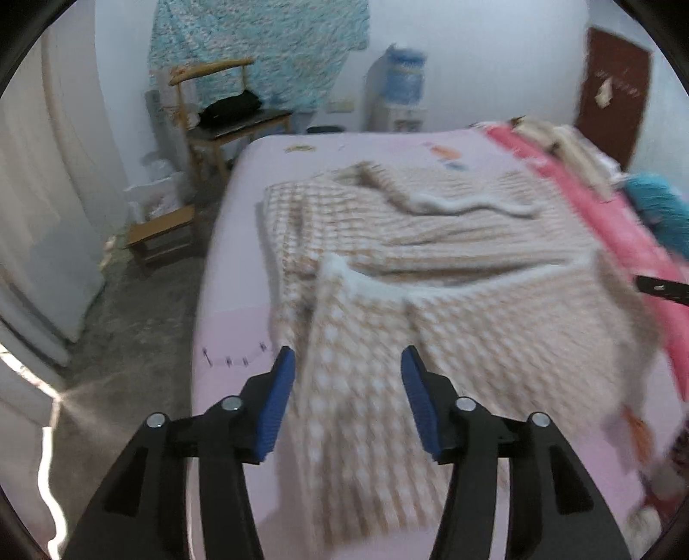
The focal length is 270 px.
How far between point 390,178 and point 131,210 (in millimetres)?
1180

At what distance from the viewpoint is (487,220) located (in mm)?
234

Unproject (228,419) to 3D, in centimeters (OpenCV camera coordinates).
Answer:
(-3.5, 3.9, 6.8)

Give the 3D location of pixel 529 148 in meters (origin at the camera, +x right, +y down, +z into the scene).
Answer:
(0.430, -0.331, 0.441)

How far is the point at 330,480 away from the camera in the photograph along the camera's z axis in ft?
0.387

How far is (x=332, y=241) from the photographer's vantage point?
211 millimetres

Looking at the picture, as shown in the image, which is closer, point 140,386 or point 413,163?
point 413,163

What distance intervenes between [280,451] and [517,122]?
0.814 meters

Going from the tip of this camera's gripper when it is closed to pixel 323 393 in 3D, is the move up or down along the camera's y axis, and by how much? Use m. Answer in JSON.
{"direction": "down", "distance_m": 0.026}

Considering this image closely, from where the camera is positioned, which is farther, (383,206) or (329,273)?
(383,206)

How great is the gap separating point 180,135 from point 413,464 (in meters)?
1.529

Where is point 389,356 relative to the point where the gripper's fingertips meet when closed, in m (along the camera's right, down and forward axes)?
(0.028, 0.007, 0.033)

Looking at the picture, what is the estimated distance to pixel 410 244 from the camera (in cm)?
21.9

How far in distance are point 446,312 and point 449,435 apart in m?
0.123

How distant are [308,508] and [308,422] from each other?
55mm

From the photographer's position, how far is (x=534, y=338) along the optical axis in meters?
0.158

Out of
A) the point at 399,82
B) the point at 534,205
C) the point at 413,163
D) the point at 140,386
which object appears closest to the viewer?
the point at 534,205

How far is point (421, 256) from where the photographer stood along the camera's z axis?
0.200 meters

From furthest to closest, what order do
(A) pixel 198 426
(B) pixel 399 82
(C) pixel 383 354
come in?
(B) pixel 399 82, (C) pixel 383 354, (A) pixel 198 426

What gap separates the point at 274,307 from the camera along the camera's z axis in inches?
8.12

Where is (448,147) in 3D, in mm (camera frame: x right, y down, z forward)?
(213, -293, 461)

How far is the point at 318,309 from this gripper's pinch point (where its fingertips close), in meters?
0.052

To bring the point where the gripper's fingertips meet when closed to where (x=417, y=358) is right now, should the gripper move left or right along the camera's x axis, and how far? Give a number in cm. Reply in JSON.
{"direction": "right", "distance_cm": 2.9}

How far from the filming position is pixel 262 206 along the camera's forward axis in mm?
296

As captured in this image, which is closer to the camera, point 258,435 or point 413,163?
point 258,435

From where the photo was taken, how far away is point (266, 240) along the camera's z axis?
257mm

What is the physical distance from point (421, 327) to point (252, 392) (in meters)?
0.124
